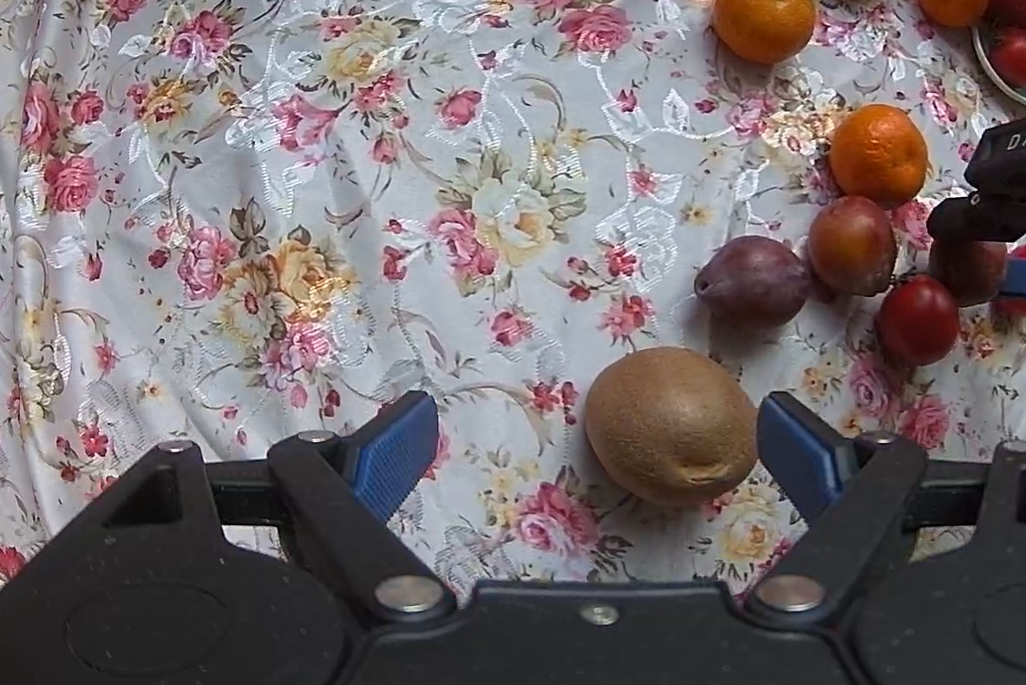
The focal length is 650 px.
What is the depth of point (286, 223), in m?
0.208
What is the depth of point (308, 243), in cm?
21.0
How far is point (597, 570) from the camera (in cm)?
20.8
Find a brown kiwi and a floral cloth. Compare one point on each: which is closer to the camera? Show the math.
Brown kiwi: at (671, 424), depth ~ 18.4 cm
Floral cloth: at (293, 119), depth ~ 21.9 cm
Depths: 18.4 < 21.9
Answer: brown kiwi
